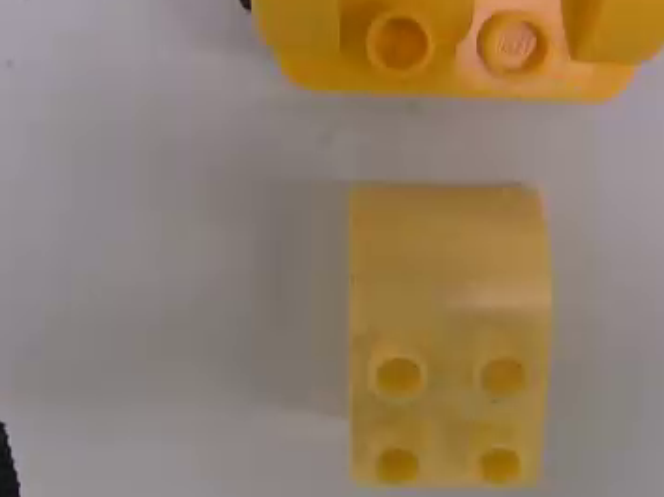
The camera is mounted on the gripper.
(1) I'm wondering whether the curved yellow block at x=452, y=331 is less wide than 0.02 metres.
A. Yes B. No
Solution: B
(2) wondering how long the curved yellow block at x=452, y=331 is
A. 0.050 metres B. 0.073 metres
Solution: A
